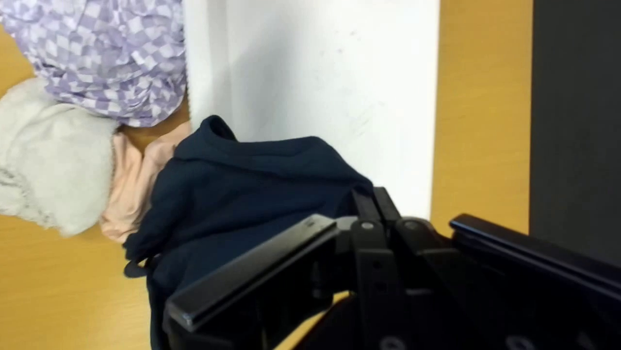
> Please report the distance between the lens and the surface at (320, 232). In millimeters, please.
121 mm
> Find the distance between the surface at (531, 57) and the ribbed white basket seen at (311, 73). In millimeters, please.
421 mm
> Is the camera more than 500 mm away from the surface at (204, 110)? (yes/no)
no
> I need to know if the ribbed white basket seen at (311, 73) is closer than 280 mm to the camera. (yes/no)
no
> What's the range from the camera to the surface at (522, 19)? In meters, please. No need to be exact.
0.56 m
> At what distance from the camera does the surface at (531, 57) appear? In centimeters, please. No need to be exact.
57 cm
